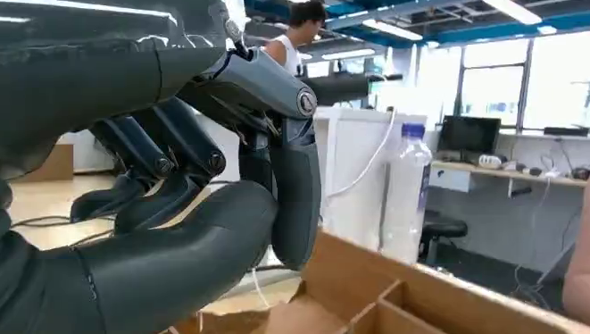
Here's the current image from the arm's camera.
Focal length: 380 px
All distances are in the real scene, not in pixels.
Q: What's the distance between the spot at pixel <415, 300> and the spot at pixel <409, 137>? Roughly is fine.
A: 33 centimeters.
Q: is the spot at pixel <401, 165> behind the spot at pixel <445, 303> depth-wise
(yes/no)
A: Yes.
Q: the depth at the spot at pixel <470, 154>? Roughly is fine.
A: 225 centimeters.
